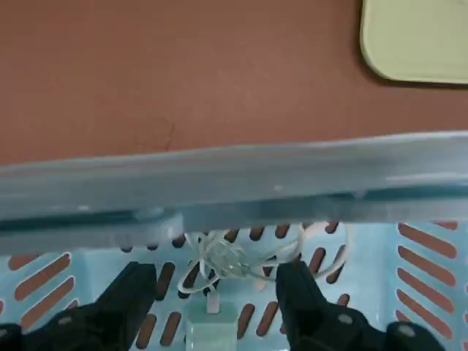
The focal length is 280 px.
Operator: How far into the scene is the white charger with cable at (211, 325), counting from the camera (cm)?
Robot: 23.1 cm
